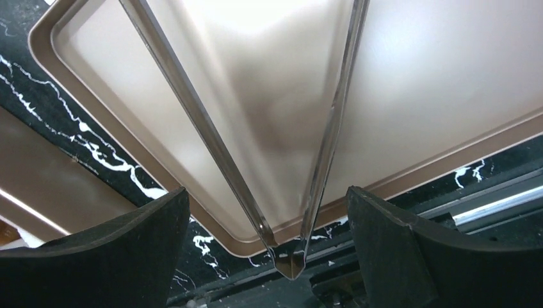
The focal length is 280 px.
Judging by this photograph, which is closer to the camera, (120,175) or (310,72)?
(310,72)

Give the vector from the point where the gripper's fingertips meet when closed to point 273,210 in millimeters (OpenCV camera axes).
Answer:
(3, 22, 64)

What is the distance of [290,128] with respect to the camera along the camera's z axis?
0.587 ft

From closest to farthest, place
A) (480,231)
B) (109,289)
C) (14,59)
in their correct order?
(109,289), (14,59), (480,231)

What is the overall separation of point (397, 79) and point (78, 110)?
8.12 inches

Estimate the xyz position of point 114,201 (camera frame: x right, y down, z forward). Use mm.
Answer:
(-122, 35, 214)

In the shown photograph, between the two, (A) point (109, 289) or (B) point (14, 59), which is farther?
(B) point (14, 59)

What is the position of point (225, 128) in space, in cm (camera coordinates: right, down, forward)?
(-3.0, -1.9, 18.2)

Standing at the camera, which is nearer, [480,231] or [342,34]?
[342,34]

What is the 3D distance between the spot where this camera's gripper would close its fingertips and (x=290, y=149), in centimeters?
4.7

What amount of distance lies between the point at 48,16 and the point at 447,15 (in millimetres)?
213

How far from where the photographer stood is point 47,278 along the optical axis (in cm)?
5.5

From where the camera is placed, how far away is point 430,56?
0.152 m

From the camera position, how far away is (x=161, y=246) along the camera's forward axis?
0.361ft

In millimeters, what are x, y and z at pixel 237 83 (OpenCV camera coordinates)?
(-21, -44, 167)

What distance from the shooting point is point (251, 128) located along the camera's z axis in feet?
0.593

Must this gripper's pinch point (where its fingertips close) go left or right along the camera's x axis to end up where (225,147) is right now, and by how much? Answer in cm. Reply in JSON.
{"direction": "left", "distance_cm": 3.0}

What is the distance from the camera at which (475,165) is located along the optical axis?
0.598ft

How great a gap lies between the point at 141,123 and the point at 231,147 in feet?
0.204

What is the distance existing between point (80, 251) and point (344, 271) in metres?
0.222

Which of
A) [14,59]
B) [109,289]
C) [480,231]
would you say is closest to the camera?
[109,289]

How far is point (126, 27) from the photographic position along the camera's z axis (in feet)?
0.508

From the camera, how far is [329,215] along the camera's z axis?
20.9 centimetres

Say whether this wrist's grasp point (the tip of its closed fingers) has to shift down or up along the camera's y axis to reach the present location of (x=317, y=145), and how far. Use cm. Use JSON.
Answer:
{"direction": "up", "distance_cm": 2.6}

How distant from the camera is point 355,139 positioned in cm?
18.0

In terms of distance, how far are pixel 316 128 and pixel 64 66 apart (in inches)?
6.33

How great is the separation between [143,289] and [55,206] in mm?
129
